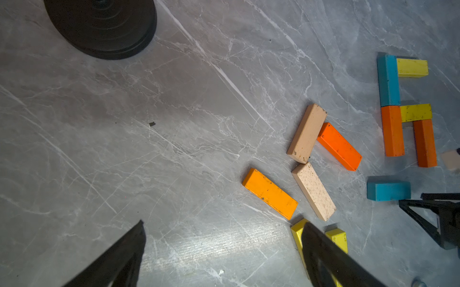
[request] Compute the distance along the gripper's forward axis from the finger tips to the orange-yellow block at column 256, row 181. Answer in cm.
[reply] 11.3
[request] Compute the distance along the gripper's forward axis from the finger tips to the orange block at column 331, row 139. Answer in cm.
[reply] 17.0
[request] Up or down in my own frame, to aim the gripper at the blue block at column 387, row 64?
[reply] up
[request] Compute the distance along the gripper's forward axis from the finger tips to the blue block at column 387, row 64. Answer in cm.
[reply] 26.8
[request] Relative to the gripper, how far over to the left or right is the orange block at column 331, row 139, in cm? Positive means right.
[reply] +17.2
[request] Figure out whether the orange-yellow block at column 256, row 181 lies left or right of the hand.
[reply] right
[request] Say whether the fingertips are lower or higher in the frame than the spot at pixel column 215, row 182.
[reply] lower
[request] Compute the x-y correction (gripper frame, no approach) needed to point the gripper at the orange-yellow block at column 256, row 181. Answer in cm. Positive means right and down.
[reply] +4.4, +6.0
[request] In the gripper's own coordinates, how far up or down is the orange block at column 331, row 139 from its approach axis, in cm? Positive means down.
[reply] +2.6
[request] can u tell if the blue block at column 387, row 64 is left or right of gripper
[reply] right
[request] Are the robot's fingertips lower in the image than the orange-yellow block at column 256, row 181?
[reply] yes
